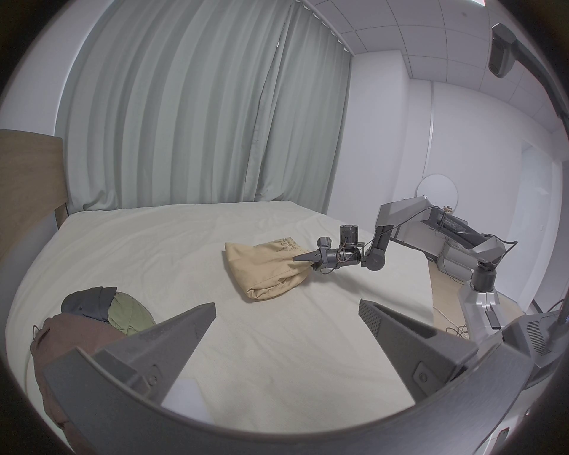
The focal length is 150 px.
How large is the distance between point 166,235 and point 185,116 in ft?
2.75

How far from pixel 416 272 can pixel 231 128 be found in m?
1.55

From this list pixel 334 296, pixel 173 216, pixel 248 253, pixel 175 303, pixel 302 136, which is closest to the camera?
pixel 175 303

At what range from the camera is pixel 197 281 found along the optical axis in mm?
371

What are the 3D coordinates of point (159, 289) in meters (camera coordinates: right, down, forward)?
(-0.315, 0.154, 0.304)

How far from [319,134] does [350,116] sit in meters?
0.71

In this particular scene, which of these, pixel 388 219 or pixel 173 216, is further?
pixel 173 216

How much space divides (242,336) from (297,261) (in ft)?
0.82

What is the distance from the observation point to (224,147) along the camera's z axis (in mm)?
1087

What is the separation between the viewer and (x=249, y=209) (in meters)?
1.14

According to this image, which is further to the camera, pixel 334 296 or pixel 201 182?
pixel 201 182

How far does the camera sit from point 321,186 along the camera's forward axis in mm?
2056

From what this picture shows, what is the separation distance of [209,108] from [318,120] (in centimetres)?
124.8

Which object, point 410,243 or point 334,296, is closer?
point 334,296

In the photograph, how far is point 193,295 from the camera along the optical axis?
32.4 centimetres

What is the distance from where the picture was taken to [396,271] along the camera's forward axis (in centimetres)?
60.4

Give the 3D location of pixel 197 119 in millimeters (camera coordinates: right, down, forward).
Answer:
(-606, -755, 845)

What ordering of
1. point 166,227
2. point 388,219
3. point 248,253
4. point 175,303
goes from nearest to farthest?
1. point 175,303
2. point 388,219
3. point 248,253
4. point 166,227

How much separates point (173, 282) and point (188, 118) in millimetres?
1064

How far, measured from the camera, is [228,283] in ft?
1.28

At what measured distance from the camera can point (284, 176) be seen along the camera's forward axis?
1586 millimetres

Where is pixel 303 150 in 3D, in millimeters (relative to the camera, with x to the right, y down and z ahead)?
(213, -863, 1605)

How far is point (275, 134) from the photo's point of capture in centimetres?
130.7
